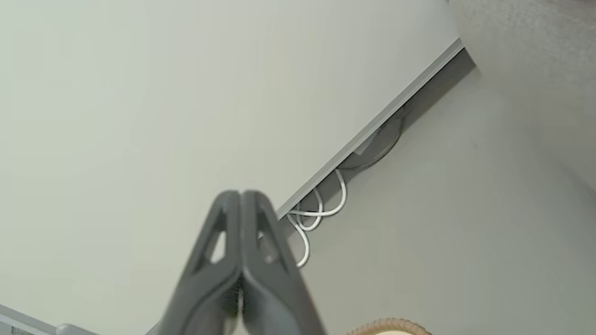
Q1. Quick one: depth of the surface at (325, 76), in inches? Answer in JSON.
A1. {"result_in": 28}

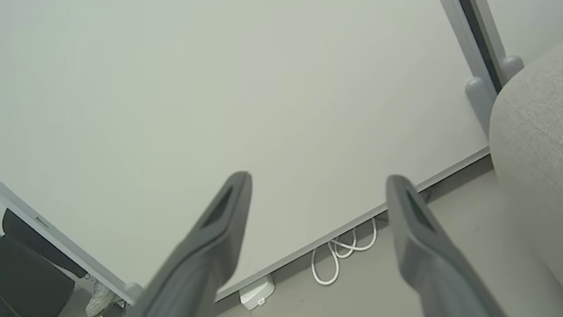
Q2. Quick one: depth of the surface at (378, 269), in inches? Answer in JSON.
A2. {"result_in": 29}

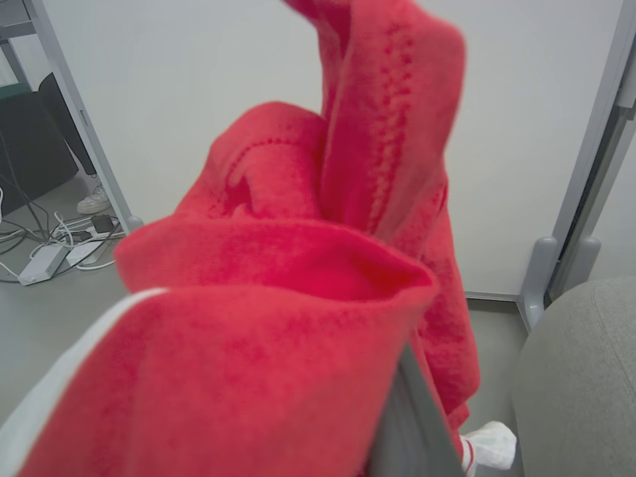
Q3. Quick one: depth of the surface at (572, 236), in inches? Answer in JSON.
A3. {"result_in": 23}

